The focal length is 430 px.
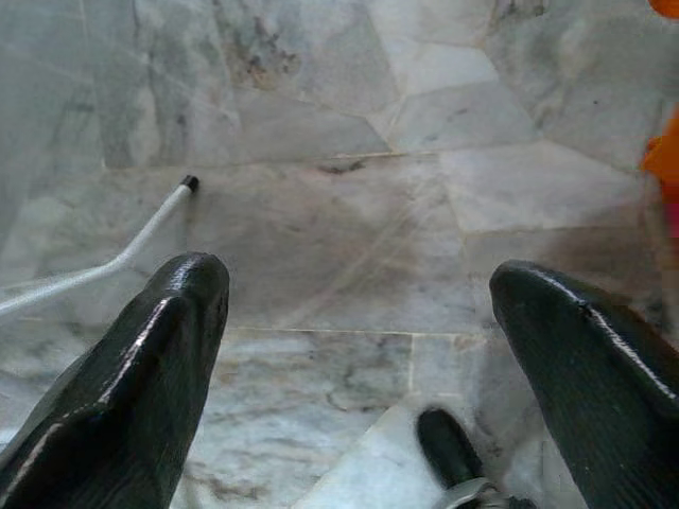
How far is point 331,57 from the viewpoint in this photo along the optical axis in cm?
84.0

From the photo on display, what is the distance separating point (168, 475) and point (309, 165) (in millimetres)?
750

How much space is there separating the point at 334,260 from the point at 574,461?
0.665 meters

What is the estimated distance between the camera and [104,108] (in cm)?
91.6

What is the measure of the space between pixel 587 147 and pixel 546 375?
2.468ft

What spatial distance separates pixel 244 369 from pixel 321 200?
12.65 inches

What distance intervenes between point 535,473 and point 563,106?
1.935 ft

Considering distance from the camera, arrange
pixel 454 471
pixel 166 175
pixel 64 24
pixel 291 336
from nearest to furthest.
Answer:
pixel 454 471
pixel 291 336
pixel 166 175
pixel 64 24

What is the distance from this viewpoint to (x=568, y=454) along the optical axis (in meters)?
0.075

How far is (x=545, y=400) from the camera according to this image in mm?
81

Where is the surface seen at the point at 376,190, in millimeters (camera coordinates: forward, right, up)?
(755, 58, 109)

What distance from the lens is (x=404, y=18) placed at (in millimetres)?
831

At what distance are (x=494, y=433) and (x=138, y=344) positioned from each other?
26.07 inches

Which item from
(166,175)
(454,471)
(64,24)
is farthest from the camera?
(64,24)

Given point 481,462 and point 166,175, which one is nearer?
point 481,462

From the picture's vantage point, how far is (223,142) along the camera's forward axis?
0.840 meters

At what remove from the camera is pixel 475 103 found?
76.1 cm

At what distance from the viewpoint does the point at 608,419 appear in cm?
6.5

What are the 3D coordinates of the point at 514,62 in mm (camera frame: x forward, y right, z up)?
(767, 309, 344)

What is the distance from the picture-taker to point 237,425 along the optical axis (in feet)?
2.280

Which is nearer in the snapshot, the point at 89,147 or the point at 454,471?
the point at 454,471

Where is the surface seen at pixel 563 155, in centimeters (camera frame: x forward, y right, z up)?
(71.0, 36.9, 16.2)
